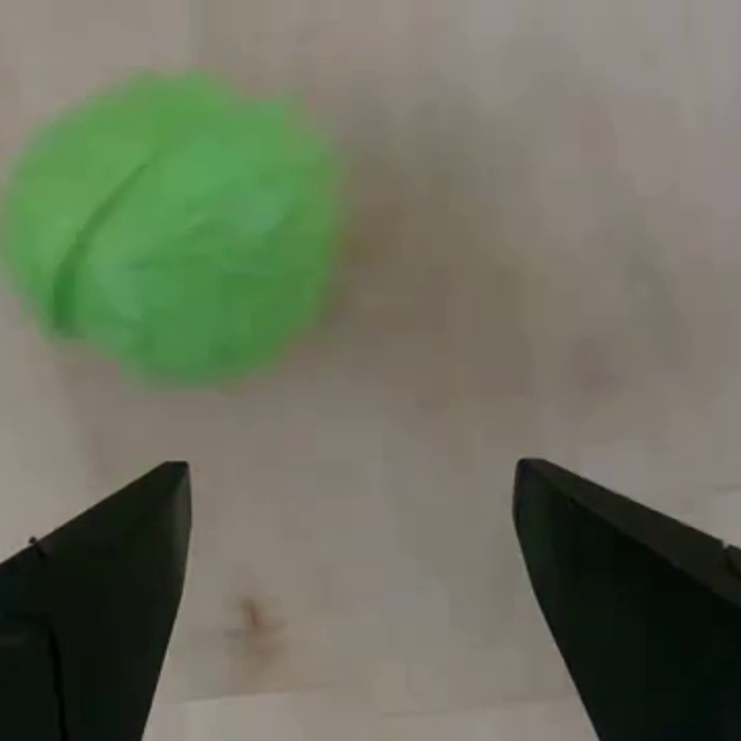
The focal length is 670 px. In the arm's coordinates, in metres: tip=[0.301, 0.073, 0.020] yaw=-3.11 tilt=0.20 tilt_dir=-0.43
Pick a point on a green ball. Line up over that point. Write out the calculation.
Green ball: at (171, 204)
Spot straight below the gripper: (361, 427)
Error right in the image ≈ -0.026 m
Error up in the image ≈ 0.045 m
Image right, in the arm's axes = (cos(yaw), sin(yaw)) = (cos(-3.11), sin(-3.11)) = (-1.000, -0.032)
Image up, in the arm's axes = (-sin(yaw), cos(yaw)) = (0.032, -1.000)
Move = error right × image right + error up × image up = -0.026 × (-1.000, -0.032) + 0.045 × (0.032, -1.000) = (0.027, -0.044) m
Goal = tip + move = (0.301, 0.073) + (0.027, -0.044) = (0.328, 0.029) m
Length of the move = √(0.027² + (-0.044)²) = 0.052 m
Lined up to begin with (within 0.02 m)? 0.052 ≥ 0.02, so no
